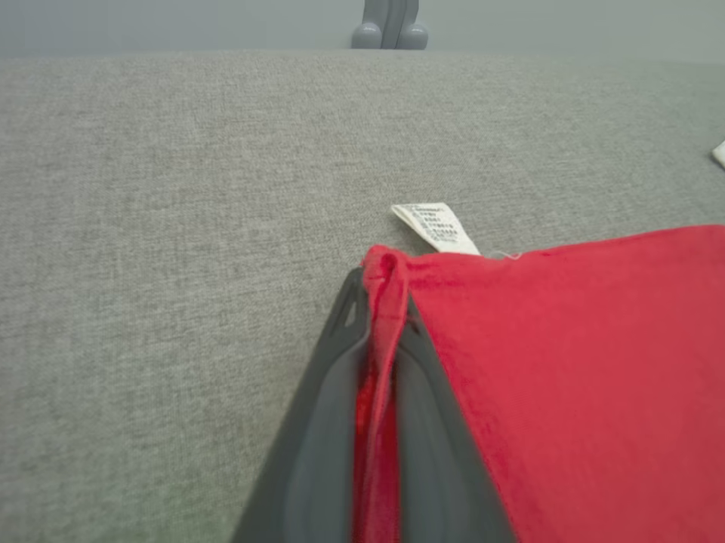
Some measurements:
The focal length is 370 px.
Prompt: Which is closer: the spot at pixel <237, 481>, the spot at pixel <512, 25>?
Response: The spot at pixel <237, 481>

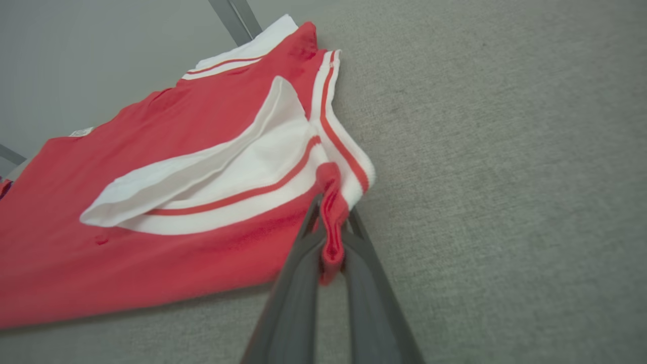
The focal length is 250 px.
Prompt: Which is closer: the spot at pixel <382, 254>, the spot at pixel <179, 37>?
Response: The spot at pixel <382, 254>

